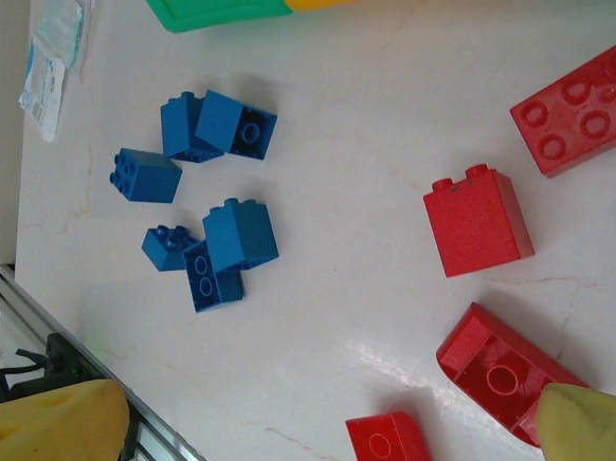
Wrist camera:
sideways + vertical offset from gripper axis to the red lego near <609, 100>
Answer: 10.3 centimetres right, 5.4 centimetres up
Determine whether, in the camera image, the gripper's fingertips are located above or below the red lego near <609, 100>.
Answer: below
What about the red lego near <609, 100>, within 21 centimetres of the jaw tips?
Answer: yes
